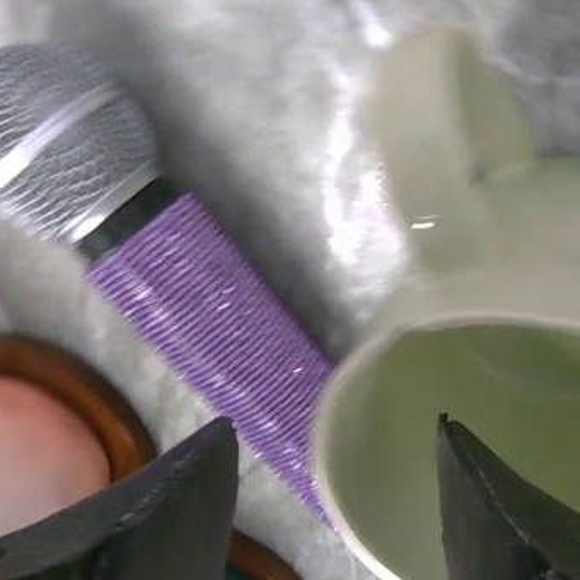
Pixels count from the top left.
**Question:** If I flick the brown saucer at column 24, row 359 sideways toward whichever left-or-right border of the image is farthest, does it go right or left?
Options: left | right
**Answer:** right

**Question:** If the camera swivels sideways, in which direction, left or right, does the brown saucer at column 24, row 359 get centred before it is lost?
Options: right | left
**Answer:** left

